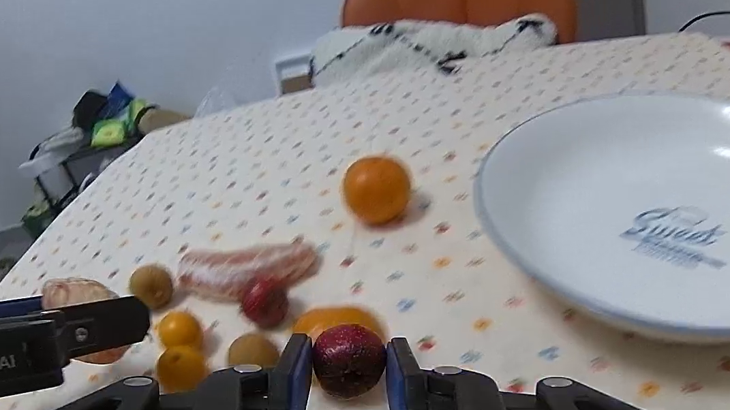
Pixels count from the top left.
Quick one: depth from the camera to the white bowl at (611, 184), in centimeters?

Approx. 26.0 centimeters

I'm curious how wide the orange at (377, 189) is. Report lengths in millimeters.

Approx. 41 millimeters

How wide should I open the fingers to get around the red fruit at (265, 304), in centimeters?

Approx. 2.4 centimeters

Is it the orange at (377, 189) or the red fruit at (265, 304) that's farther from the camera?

The orange

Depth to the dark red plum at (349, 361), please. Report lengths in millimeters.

Approx. 128 millimeters

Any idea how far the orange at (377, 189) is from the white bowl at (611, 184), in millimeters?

Approx. 134 millimeters

